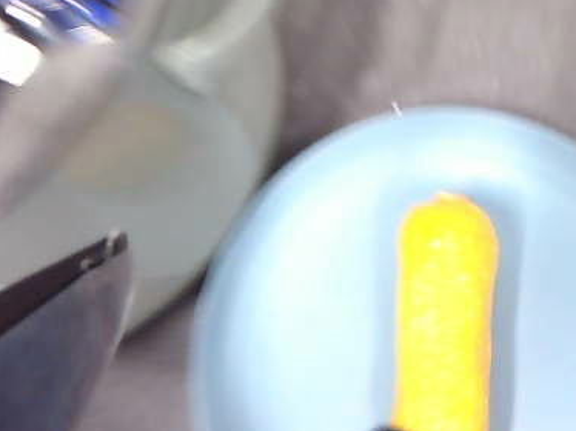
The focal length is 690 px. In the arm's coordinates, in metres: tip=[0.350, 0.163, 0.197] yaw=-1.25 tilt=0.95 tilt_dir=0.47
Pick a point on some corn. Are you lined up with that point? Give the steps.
Corn: pixel (447, 322)
Going straight down, the gripper lands at: (451, 394)
Offset right in the picture ≈ 0.000 m
Offset up in the picture ≈ 0.024 m
Picture right, in the arm's axes = (cos(yaw), sin(yaw)) = (cos(-1.25), sin(-1.25)) = (0.315, -0.949)
Picture up, in the arm's axes = (-sin(yaw), cos(yaw)) = (0.949, 0.315)
Move = offset right × picture right + offset up × picture up = 0.000 × (0.315, -0.949) + 0.024 × (0.949, 0.315) = (0.023, 0.008) m
Target = tip + move = (0.350, 0.163) + (0.023, 0.008) = (0.373, 0.171) m
Length of the move = √(0.023² + 0.008²) = 0.024 m
Lined up (within 0.02 m)? 0.024 ≥ 0.02, so no
